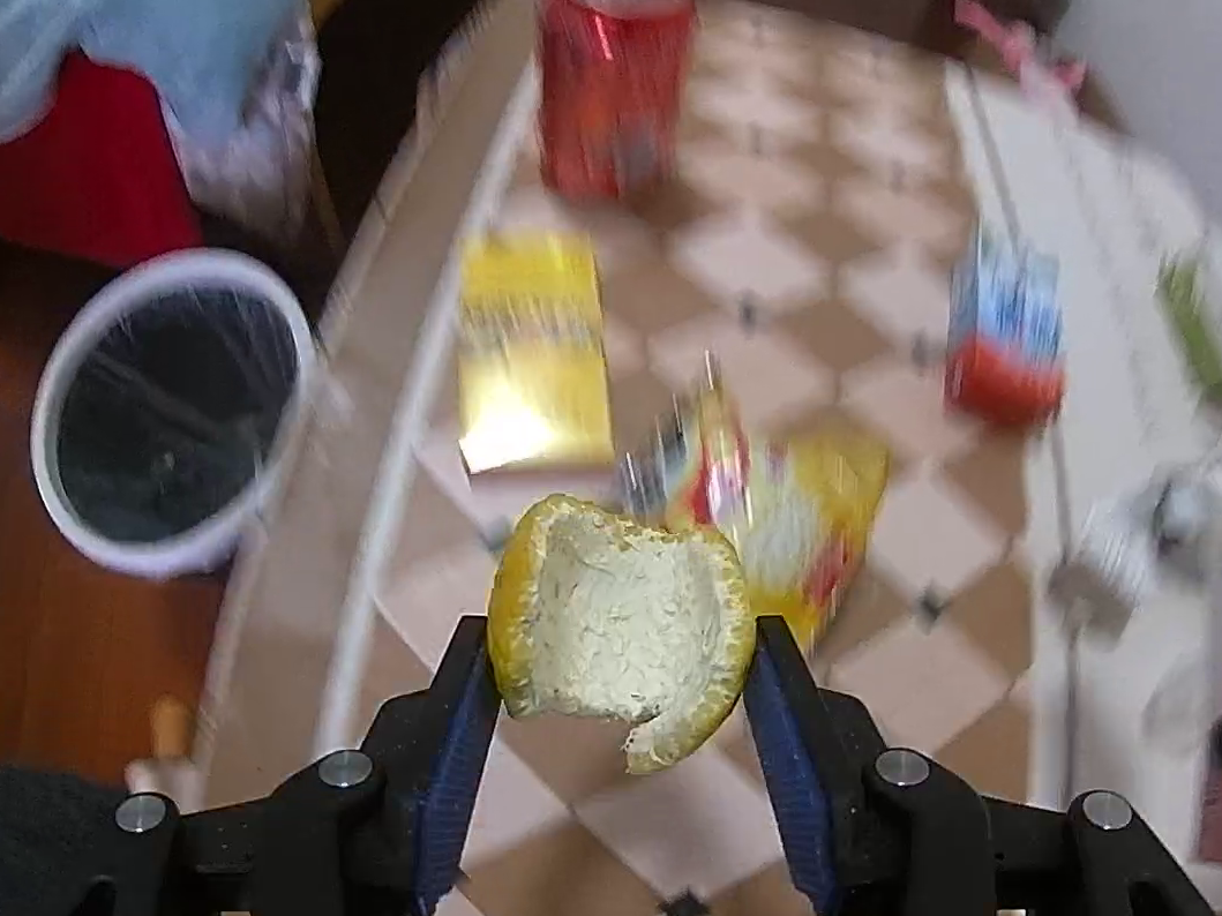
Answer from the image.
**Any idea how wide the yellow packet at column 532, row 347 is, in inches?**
approx. 2.4 inches

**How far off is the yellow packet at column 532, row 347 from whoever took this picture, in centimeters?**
approx. 27.9 centimeters

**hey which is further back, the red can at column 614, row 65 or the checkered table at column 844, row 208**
the checkered table

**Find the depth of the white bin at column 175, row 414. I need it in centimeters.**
approx. 56.9 centimeters

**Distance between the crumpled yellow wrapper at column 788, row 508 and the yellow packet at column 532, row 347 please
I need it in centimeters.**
approx. 12.0 centimeters

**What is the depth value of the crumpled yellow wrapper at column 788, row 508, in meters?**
approx. 0.223 meters

